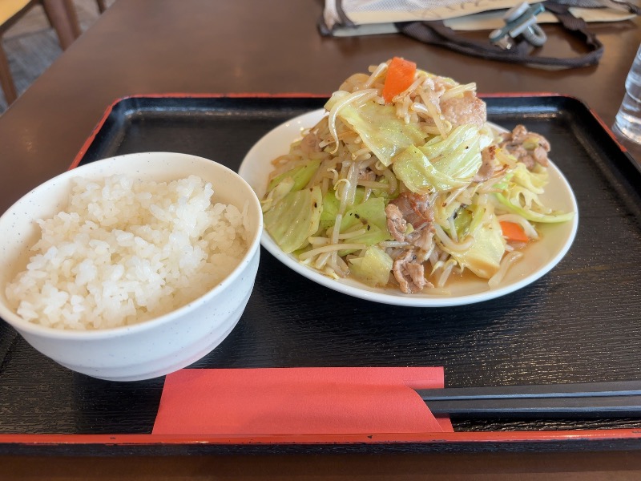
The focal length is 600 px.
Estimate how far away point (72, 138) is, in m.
0.492
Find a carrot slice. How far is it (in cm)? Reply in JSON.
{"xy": [398, 78], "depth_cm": 38.4}
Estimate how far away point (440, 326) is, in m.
0.353
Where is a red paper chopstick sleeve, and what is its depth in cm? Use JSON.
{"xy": [300, 401], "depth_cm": 30.9}
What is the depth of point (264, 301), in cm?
36.8
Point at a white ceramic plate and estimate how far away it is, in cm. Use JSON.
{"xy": [457, 289], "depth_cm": 37.4}
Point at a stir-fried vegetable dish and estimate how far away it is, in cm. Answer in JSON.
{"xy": [409, 185], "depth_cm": 36.6}
